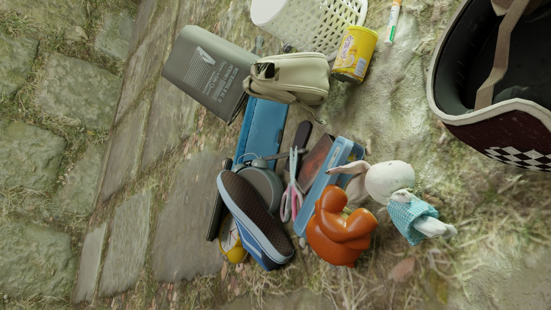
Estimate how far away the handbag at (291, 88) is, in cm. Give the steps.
Edge pixels: (242, 86), (329, 86)
Actual size across the view ~ 17.8 cm
Apparent size = 329 - 242 = 87 px
Focal length ~ 390 px
Depth = focal length * actual size / apparent size = 390 * 17.8 / 87 = 79.8 cm
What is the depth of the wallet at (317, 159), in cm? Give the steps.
Edge pixels: (328, 133), (300, 189)
Actual size across the view ~ 13.1 cm
Apparent size = sqrt((328 - 300)**2 + (189 - 133)**2) = 63 px
Depth = focal length * actual size / apparent size = 390 * 13.1 / 63 = 81.1 cm
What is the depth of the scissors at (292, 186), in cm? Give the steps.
Edge pixels: (296, 145), (283, 222)
Actual size across the view ~ 17.1 cm
Apparent size = sqrt((296 - 283)**2 + (222 - 145)**2) = 78 px
Depth = focal length * actual size / apparent size = 390 * 17.1 / 78 = 85.5 cm
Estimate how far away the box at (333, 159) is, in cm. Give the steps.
Edge pixels: (352, 141), (300, 237)
Actual size across the view ~ 21.1 cm
Apparent size = sqrt((352 - 300)**2 + (237 - 141)**2) = 109 px
Depth = focal length * actual size / apparent size = 390 * 21.1 / 109 = 75.5 cm
